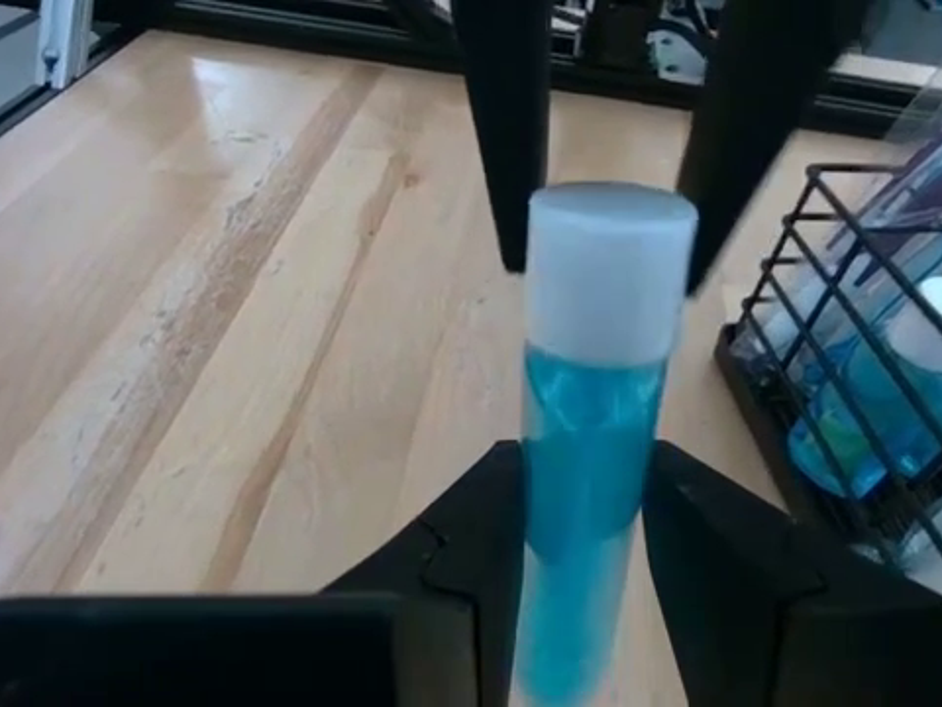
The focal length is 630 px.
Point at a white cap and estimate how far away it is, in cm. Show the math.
Position in the image: (609, 228)
Edges: (601, 364), (615, 182)
Apparent size = √((615 − 601)² + (364 − 182)²) = 183 px
Real size ≈ 2.8 cm
Distance from the camera = focal length × real size / apparent size = 630 × 2.8 / 183 = 9.6 cm
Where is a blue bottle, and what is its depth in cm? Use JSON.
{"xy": [919, 350], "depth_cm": 19.0}
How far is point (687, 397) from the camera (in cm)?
28.4
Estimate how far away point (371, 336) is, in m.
0.29
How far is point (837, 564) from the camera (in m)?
0.06
